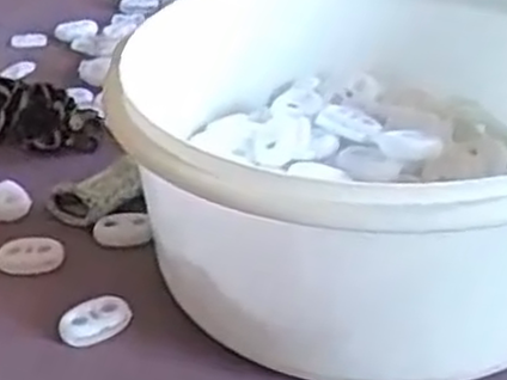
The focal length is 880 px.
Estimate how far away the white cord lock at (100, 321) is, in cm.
27.7
